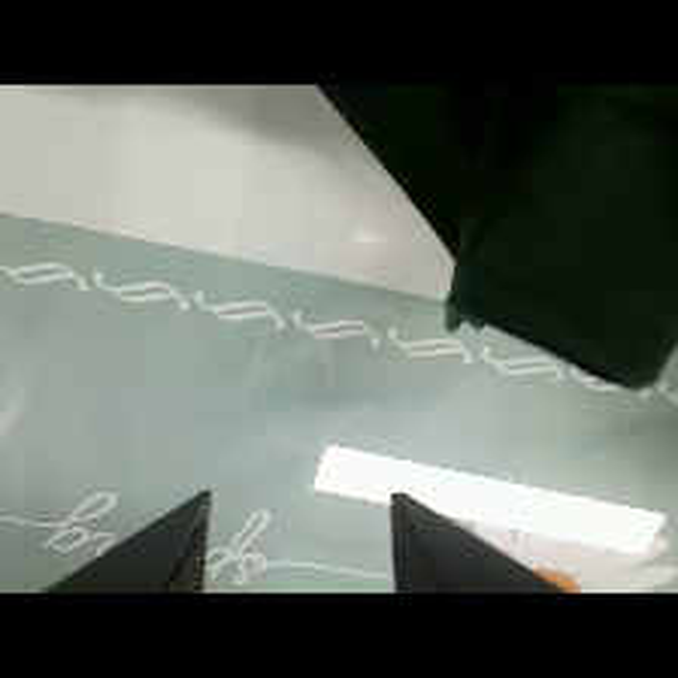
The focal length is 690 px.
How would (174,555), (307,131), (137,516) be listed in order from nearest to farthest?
(174,555)
(307,131)
(137,516)

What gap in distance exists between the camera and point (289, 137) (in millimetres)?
230

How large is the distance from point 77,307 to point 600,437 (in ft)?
0.74

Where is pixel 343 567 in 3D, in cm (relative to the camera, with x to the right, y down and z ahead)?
(2.4, 9.4, 34.3)

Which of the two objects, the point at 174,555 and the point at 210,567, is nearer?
the point at 174,555

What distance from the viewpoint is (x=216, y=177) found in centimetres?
23.7

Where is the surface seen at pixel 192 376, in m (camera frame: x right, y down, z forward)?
(-0.041, 0.000, 0.282)

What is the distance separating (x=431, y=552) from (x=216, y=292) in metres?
0.14

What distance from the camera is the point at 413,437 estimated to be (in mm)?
299

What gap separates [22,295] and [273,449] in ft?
0.39

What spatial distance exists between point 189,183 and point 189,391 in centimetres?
8.7

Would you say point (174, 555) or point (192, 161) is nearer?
point (174, 555)

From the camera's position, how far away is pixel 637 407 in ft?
0.96

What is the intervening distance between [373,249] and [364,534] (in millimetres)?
144

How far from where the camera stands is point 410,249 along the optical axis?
0.25 metres

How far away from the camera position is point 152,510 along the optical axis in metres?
0.32

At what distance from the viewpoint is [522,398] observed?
289 millimetres

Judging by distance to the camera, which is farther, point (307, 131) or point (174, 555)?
point (307, 131)

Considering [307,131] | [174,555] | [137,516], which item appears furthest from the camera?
[137,516]

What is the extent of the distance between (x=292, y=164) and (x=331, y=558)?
7.58 inches

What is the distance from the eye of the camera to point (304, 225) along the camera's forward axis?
246 millimetres

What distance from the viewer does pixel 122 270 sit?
0.26 metres

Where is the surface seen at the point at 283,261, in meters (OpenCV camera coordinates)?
(-0.004, -0.042, 0.254)
